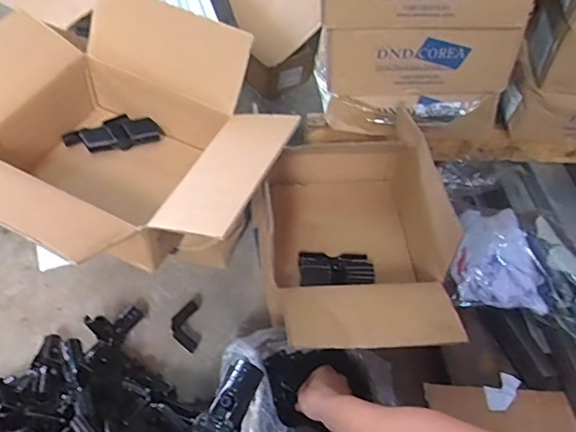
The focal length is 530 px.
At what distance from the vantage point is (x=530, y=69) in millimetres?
963

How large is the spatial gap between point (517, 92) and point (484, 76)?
0.476 feet

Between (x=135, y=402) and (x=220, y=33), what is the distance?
0.592 m

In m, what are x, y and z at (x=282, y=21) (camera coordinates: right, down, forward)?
(-0.015, -0.486, 1.321)

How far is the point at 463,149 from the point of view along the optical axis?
110.8 centimetres

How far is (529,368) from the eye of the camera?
35.42 inches

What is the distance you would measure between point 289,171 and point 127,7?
43.7cm

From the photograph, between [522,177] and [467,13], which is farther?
[522,177]

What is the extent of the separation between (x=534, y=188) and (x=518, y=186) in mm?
47

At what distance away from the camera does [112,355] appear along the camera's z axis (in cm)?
87.2

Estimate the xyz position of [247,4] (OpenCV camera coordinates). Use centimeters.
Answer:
(-10.3, -53.5, 133.8)

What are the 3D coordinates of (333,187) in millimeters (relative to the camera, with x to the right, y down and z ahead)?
(95, -58, 1093)

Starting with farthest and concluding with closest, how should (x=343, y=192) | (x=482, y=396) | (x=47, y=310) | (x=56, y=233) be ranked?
(x=343, y=192)
(x=47, y=310)
(x=482, y=396)
(x=56, y=233)

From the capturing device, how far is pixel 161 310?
0.963 meters

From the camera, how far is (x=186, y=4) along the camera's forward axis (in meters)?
1.197

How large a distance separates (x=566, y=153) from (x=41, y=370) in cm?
109.0

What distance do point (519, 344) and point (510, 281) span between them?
112 millimetres

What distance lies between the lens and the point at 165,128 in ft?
3.330

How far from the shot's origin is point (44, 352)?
0.882 m

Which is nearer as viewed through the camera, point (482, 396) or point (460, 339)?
point (460, 339)

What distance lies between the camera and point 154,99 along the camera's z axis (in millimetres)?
978

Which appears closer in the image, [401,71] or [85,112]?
[401,71]

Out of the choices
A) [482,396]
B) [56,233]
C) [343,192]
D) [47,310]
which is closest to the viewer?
[56,233]
